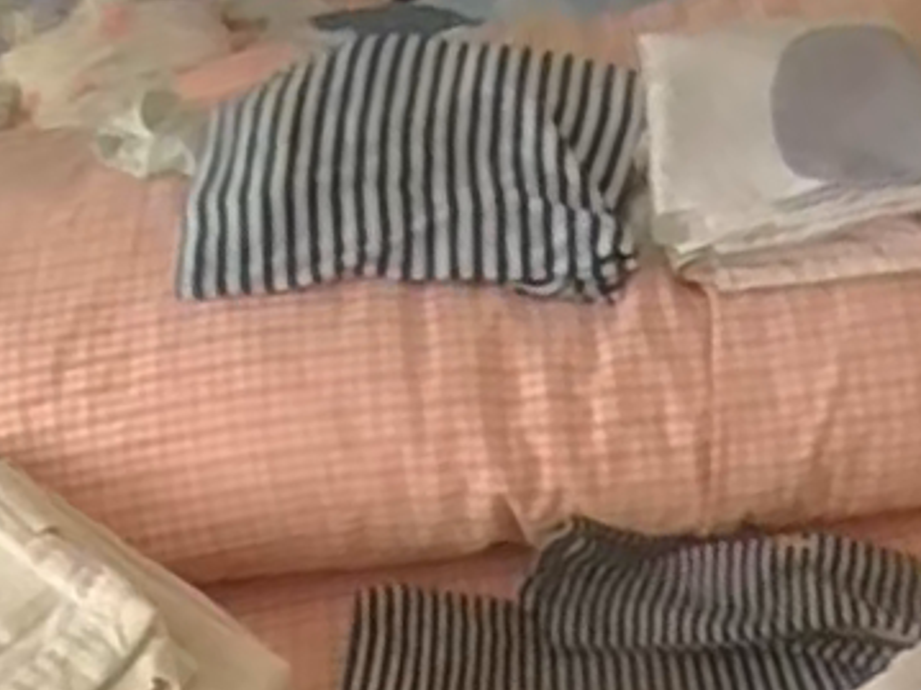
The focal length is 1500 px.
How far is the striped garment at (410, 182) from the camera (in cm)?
91.9
